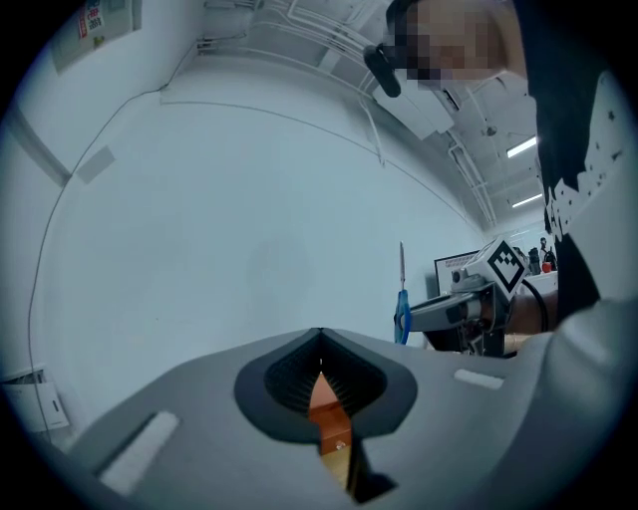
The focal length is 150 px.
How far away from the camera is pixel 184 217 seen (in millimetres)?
434

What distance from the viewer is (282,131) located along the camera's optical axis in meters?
0.73

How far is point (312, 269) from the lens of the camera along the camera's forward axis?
602mm

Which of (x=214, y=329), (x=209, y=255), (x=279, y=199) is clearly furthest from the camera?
(x=279, y=199)

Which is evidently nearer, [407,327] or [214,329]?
[407,327]

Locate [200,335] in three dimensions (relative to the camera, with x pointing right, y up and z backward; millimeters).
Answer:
(-380, -262, -376)

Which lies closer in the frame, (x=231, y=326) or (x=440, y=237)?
(x=231, y=326)

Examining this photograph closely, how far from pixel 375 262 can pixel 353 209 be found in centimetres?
30.8

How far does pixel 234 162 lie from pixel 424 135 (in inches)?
87.52

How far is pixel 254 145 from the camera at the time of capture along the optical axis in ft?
2.06

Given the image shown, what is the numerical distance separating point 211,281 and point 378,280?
731 mm

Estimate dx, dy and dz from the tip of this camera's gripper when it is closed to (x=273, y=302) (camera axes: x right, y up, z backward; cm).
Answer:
(-16.8, -11.8, -39.7)

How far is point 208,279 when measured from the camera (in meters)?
0.43

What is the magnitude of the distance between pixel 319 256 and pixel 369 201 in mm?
512

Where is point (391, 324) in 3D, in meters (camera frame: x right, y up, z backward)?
(0.382, -0.371, -0.709)

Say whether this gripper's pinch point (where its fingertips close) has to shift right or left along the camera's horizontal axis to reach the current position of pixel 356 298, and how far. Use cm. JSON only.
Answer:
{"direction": "right", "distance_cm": 16.2}

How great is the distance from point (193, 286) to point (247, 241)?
24.2 cm

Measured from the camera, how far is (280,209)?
608 millimetres

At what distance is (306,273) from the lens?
0.59 meters

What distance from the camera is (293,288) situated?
55.1 cm

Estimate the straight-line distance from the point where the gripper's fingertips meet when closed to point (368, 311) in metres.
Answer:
0.64

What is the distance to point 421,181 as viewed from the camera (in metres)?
1.38

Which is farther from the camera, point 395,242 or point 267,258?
point 395,242

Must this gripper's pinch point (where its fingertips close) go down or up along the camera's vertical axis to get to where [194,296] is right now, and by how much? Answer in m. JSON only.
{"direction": "down", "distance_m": 0.084}

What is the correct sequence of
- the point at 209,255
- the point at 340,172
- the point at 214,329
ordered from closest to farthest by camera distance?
the point at 214,329, the point at 209,255, the point at 340,172

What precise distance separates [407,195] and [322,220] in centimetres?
92.4

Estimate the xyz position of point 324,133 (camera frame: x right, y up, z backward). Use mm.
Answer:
(38, 836, -880)
